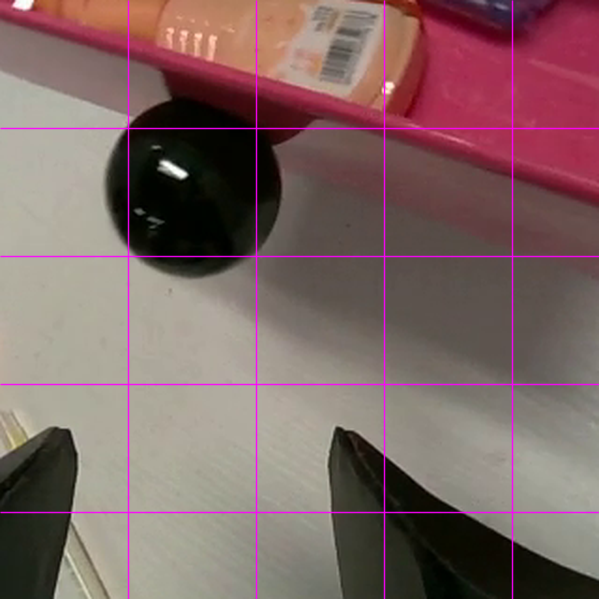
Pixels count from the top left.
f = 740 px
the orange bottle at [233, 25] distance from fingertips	0.081 metres
